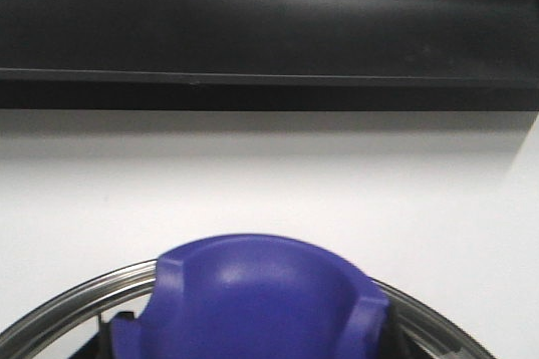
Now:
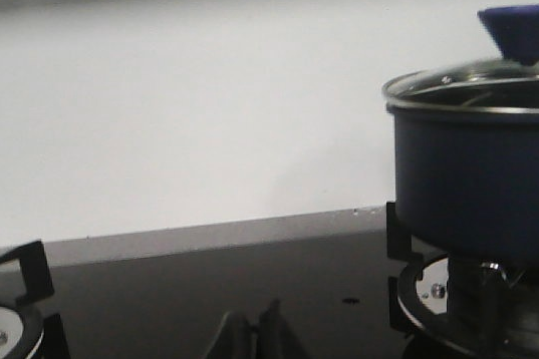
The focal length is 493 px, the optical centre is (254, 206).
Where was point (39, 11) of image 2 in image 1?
out of view
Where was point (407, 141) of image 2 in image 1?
out of view
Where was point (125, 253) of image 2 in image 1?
out of view
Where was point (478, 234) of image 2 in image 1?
out of view
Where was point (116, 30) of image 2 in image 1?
out of view
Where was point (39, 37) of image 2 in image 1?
out of view
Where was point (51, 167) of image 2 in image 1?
out of view
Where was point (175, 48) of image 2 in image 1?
out of view
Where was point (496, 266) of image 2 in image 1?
out of view
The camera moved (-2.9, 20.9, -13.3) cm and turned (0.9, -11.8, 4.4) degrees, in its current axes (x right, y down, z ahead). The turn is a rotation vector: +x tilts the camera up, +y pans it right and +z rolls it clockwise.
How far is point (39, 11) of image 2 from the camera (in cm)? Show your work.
Match in image 1: out of view, so can't triangulate
Estimated depth ≈ 50.8 cm
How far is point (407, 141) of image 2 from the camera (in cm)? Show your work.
Match in image 1: out of view, so can't triangulate
Estimated depth ≈ 29.8 cm
